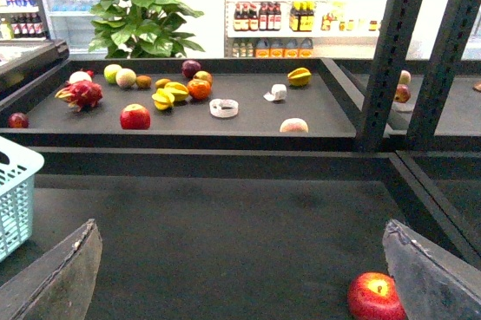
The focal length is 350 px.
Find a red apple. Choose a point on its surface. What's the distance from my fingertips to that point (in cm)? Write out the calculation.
Where the fingertips would meet: pixel (233, 228), depth ~ 10.0 cm
Red apple: pixel (135, 115), depth ~ 101.3 cm
Forward = object depth - fingertip depth = 101.3 - 10.0 = 91.3 cm
Right of the fingertips ~ -21.6 cm
Down from the fingertips ~ -12.5 cm
Straight-line distance = sqrt(forward**2 + right**2 + down**2) = sqrt(91.3**2 + (-21.6)**2 + (-12.5)**2) = 94.6 cm
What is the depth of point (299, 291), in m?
0.574
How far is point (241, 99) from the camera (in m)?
1.291
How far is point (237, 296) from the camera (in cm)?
57.1
